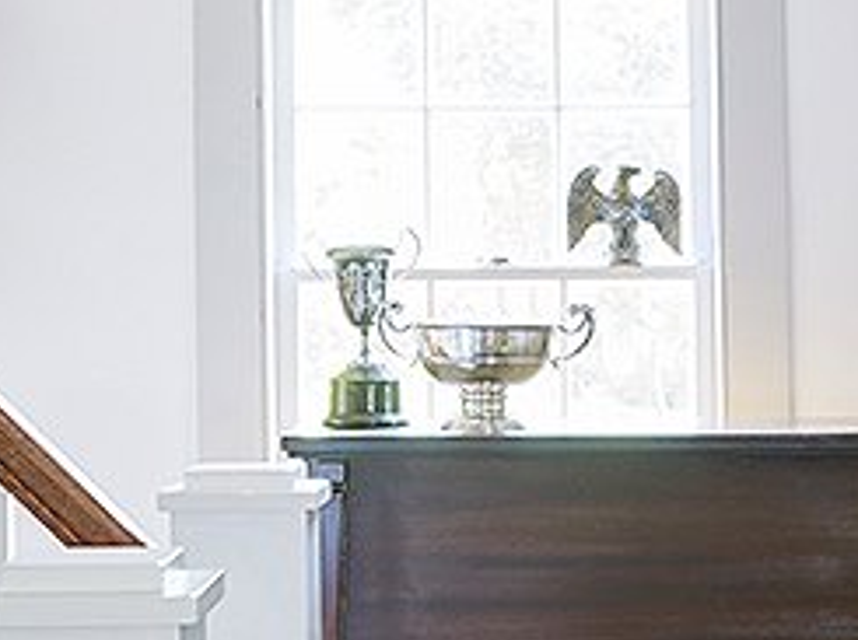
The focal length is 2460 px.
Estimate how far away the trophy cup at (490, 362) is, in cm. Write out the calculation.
Opposite edges: (411, 354), (594, 336)
Real size ≈ 25.5 cm
Apparent size = √((594 − 411)² + (354 − 336)²) = 184 px
Depth = focal length × real size ÷ apparent size = 2460 × 25.5 ÷ 184 = 340.9 cm
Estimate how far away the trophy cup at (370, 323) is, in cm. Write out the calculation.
Opposite edges: (364, 244), (364, 432)
Real size ≈ 26.7 cm
Apparent size = 432 − 244 = 188 px
Depth = focal length × real size ÷ apparent size = 2460 × 26.7 ÷ 188 = 349.4 cm
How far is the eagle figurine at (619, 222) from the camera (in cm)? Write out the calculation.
Opposite edges: (565, 216), (682, 216)
Real size ≈ 19.1 cm
Apparent size = 682 − 565 = 117 px
Depth = focal length × real size ÷ apparent size = 2460 × 19.1 ÷ 117 = 401.6 cm
